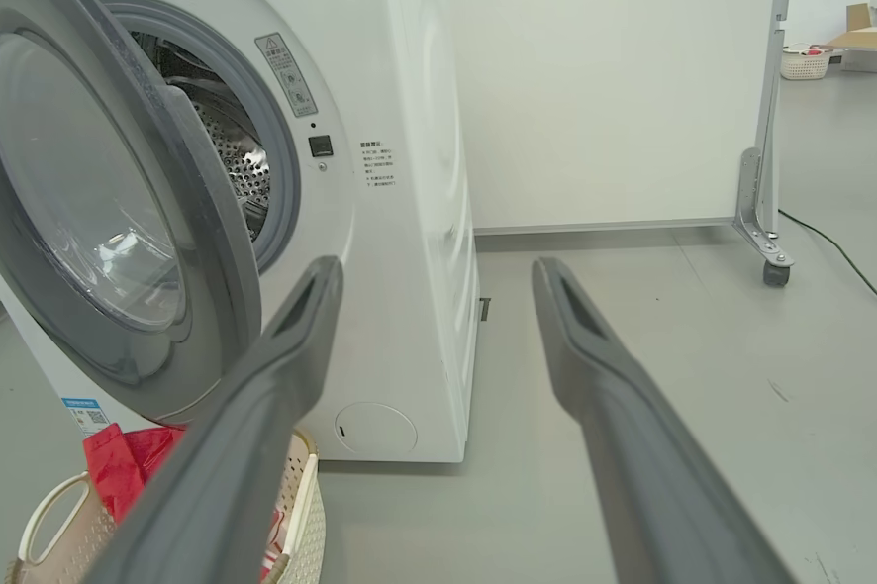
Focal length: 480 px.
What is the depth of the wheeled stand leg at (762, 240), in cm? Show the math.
Actual size ≈ 27.6 cm
Endpoints: (740, 167), (776, 286)
Apparent size = √((776 - 740)² + (286 - 167)²) = 124 px
Distance = focal length · actual size / apparent size = 480 · 27.6 / 124 = 106.8 cm
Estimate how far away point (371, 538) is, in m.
0.64
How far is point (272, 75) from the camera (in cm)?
48.4
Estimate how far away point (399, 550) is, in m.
0.61
